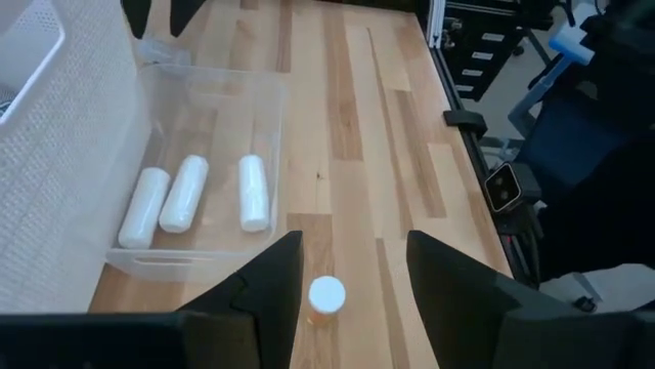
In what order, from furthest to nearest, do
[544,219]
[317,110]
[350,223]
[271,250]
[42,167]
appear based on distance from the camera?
[544,219] > [317,110] > [350,223] > [42,167] > [271,250]

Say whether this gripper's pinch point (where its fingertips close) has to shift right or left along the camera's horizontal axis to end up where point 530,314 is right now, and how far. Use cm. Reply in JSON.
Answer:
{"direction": "right", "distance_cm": 2.4}

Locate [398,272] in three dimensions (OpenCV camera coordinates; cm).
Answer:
(6.8, 8.4, 32.9)

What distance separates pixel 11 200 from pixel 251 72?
33.8cm

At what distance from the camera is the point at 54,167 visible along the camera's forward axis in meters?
0.202

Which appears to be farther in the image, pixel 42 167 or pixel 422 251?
pixel 42 167

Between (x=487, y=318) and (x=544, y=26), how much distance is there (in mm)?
858

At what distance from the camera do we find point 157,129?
1.232 ft

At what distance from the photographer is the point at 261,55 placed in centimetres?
48.6

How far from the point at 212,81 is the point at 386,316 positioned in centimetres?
35.6

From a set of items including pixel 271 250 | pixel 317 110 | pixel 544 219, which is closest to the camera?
pixel 271 250

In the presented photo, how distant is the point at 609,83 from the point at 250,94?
93.1 centimetres

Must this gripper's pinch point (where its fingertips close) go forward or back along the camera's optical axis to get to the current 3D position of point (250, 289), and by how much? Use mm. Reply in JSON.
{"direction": "back", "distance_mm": 43}

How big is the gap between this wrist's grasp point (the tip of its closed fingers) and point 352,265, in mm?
223

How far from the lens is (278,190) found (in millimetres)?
360

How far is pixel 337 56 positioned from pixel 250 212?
1.052ft

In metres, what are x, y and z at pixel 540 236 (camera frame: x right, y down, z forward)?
(0.225, 0.052, 0.351)

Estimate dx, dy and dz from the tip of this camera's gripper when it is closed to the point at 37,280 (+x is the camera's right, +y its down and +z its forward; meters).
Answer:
(-0.185, 0.036, 0.086)

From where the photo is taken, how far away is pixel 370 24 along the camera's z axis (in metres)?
0.597

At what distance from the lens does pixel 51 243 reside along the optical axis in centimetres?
20.6

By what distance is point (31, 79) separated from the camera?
179mm

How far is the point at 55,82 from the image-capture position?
7.72 inches

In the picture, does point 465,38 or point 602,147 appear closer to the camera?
point 465,38

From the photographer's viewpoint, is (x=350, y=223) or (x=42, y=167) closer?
(x=42, y=167)

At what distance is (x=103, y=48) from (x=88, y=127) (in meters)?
0.062

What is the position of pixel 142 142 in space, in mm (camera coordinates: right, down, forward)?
(-197, -47, 347)

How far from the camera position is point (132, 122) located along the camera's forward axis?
311 millimetres
